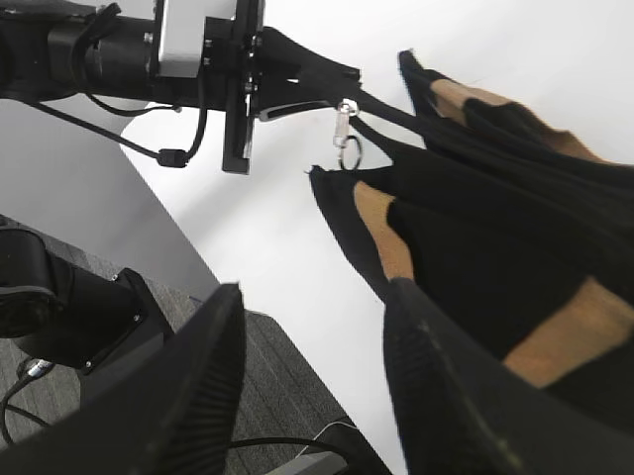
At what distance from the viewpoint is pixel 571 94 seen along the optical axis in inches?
17.24

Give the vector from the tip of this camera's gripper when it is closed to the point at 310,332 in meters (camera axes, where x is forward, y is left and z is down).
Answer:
(0.356, 0.007, 0.086)

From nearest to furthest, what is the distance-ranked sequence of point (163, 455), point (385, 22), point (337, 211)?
point (163, 455), point (337, 211), point (385, 22)

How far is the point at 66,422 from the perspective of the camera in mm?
65

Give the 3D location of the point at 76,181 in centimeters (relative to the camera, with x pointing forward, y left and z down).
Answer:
(75.8, 37.5, -5.9)

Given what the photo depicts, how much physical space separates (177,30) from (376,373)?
314 mm

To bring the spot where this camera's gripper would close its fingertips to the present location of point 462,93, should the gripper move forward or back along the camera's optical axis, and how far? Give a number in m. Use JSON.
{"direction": "forward", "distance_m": 0.169}

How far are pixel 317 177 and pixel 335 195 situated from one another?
0.66 inches

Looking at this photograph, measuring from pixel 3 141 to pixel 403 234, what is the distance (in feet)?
2.010

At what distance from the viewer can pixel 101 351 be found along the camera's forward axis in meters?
0.525

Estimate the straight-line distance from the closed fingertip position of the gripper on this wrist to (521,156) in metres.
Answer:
0.202

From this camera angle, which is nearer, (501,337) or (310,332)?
(501,337)

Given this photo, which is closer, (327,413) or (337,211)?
(337,211)

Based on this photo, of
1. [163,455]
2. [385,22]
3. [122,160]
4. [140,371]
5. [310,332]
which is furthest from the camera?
[122,160]

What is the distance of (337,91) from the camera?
321mm

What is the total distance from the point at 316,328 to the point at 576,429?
42.1cm

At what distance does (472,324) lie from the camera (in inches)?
11.24

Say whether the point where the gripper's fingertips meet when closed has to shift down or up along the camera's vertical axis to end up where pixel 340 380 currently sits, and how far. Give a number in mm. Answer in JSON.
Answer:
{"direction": "down", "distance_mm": 121}

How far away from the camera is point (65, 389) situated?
1.779 meters

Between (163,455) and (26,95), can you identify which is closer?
(163,455)

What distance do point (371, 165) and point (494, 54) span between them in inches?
6.47

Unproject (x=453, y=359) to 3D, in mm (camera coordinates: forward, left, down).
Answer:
(84, -23, 24)

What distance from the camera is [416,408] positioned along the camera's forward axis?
0.093m

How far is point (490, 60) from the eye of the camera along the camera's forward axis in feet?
1.617

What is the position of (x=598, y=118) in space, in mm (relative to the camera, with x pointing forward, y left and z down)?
(418, -238, -86)

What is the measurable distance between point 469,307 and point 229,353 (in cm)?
21.7

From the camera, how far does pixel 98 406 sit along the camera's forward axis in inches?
2.71
